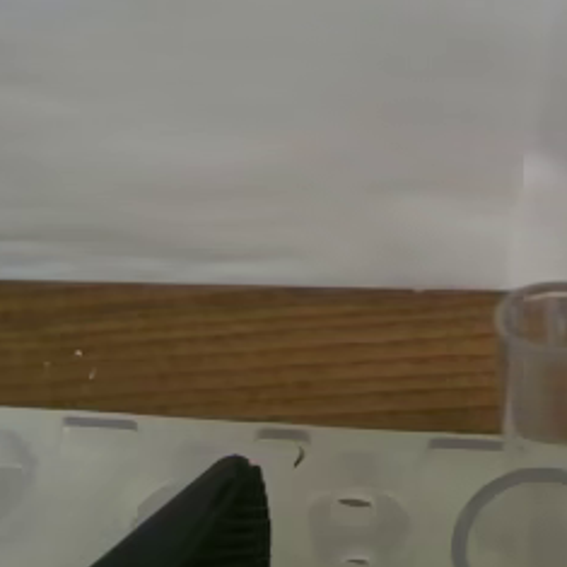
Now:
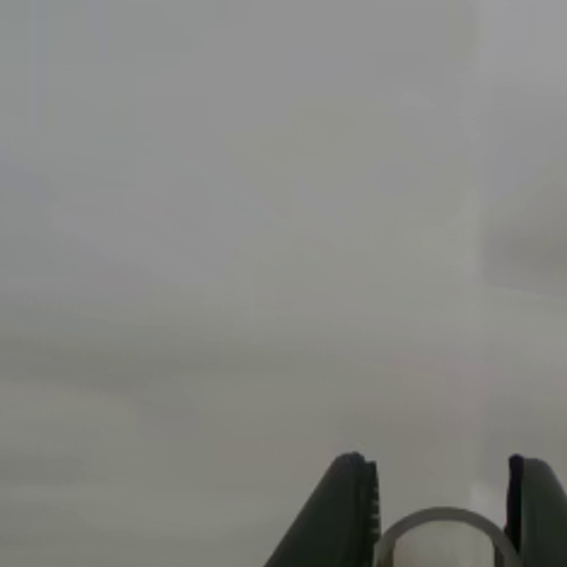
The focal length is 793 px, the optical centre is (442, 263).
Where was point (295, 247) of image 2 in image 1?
out of view
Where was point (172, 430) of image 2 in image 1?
[144, 38]
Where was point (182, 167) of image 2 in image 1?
out of view
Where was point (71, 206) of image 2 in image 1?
out of view
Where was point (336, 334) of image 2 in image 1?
out of view
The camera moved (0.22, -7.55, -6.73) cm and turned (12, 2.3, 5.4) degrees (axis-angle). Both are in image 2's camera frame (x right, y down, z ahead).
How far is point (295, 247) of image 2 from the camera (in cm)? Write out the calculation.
Same point in image 1: out of view, so can't triangulate
Depth by eye ≈ 28.4 cm
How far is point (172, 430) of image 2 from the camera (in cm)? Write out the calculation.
Same point in image 1: (144, 38)
Lens distortion: small
Corrected for the turn = (144, 38) rotated by (-12, -2.3, -5.4) degrees = (106, 237)
Shift in y = 237 − 430 = -193 px
Pixels from centre = 237 − 263 = -26 px
Depth = (focal length × move down − pixels from centre × move ahead) / shift = (793 × (-7.55) − (-26) × (-6.73)) / (-193) = (-5987.15 − 174.98) / (-193) = -6162.13 / (-193) = 31.9 cm
